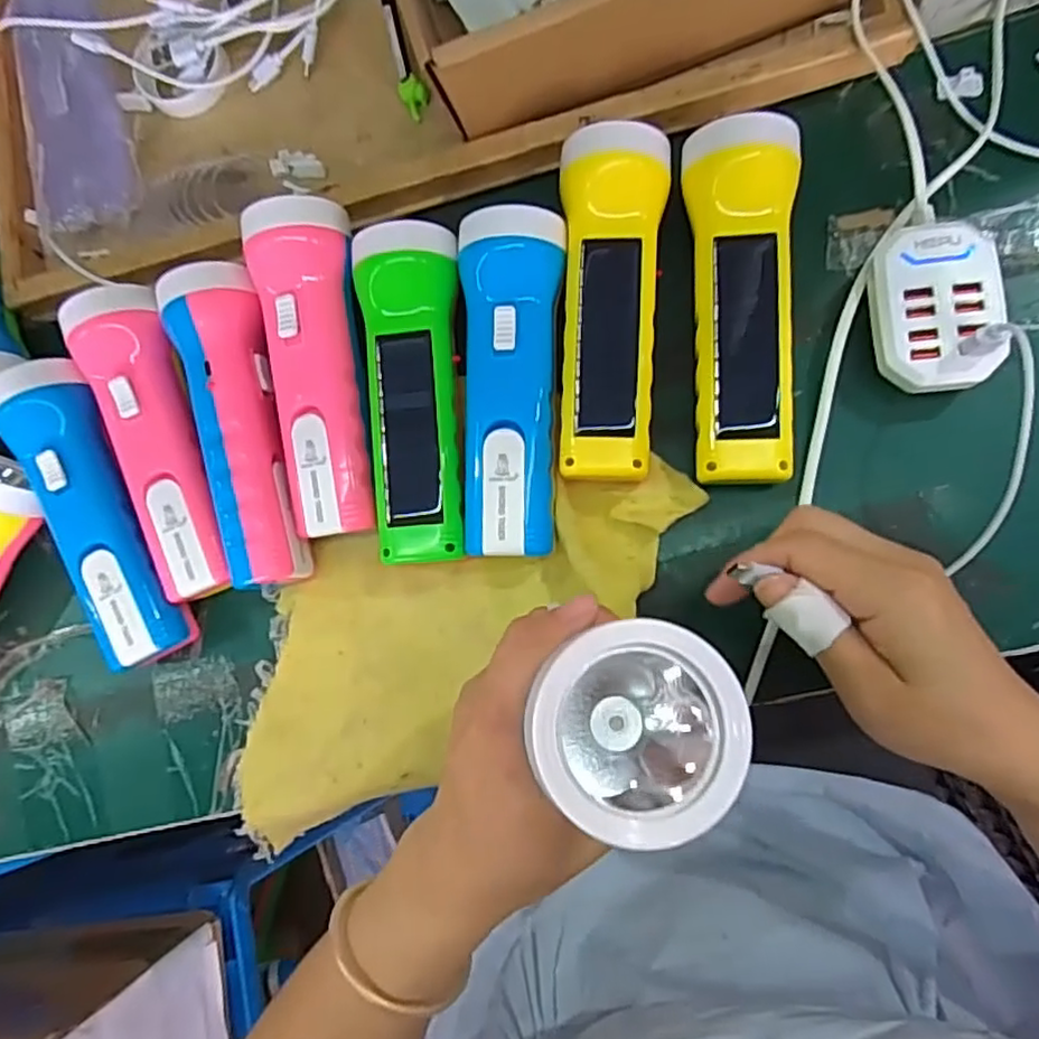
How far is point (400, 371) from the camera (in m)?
0.339
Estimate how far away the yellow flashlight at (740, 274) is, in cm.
33.6
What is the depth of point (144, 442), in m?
0.354
